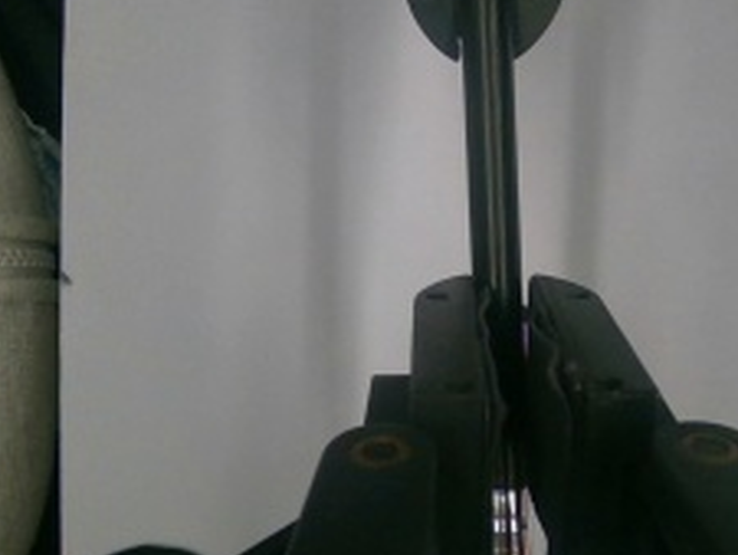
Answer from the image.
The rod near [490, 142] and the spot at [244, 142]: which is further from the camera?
the spot at [244, 142]
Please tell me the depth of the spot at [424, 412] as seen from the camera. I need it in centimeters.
7.2 centimeters
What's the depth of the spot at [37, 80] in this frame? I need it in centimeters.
29.2 centimeters
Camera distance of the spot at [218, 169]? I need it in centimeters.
19.3 centimeters
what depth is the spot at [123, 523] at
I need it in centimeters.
20.5 centimeters
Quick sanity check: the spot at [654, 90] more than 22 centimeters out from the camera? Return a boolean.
false
